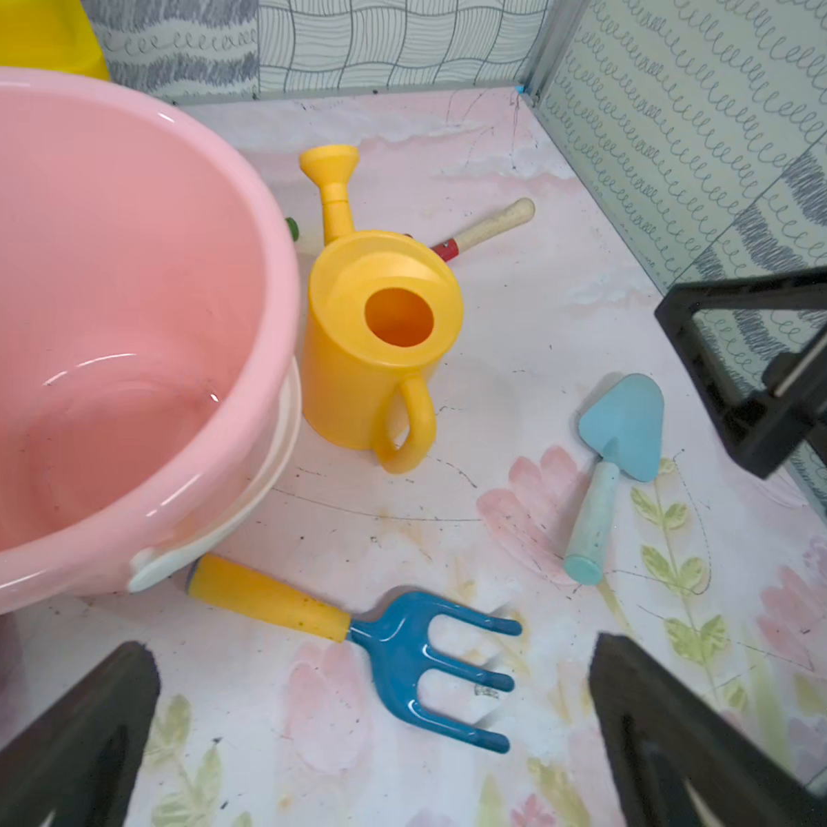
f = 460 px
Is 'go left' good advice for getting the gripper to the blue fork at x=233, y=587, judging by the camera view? yes
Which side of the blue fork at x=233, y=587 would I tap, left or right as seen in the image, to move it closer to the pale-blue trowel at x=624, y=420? left
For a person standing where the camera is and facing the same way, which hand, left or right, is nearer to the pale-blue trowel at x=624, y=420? right
